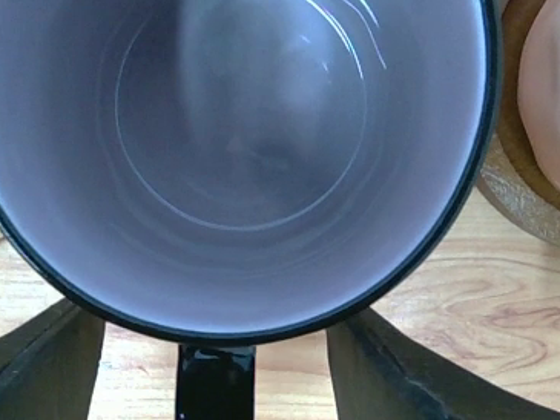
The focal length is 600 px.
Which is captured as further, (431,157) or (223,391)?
(223,391)

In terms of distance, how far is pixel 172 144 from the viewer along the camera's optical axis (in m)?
0.133

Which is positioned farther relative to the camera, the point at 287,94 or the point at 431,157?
the point at 287,94

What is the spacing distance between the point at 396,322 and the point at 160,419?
85 millimetres

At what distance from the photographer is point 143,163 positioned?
5.19 inches

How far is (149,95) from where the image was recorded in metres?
0.131

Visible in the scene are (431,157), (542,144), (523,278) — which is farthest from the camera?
(523,278)

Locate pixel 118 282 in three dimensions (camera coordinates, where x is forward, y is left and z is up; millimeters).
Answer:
(100, 28, -12)

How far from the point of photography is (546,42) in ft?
0.520

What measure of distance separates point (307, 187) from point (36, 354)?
0.066m

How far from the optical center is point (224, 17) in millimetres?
132

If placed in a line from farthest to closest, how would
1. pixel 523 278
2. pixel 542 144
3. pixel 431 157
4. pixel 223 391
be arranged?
pixel 523 278 → pixel 542 144 → pixel 223 391 → pixel 431 157

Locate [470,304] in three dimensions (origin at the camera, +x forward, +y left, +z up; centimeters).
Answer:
(19.6, -6.1, -3.1)

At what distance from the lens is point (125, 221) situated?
4.63 inches

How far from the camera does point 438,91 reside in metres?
0.103

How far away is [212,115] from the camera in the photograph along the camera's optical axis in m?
0.135

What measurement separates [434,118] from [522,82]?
8.6 cm

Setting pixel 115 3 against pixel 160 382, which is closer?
pixel 115 3

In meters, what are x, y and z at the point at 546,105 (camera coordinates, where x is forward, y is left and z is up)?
(0.158, -0.068, 0.027)

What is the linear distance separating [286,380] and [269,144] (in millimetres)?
94

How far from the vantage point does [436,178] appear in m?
0.096

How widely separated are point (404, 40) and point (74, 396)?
0.317 feet

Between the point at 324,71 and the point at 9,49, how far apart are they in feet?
0.213
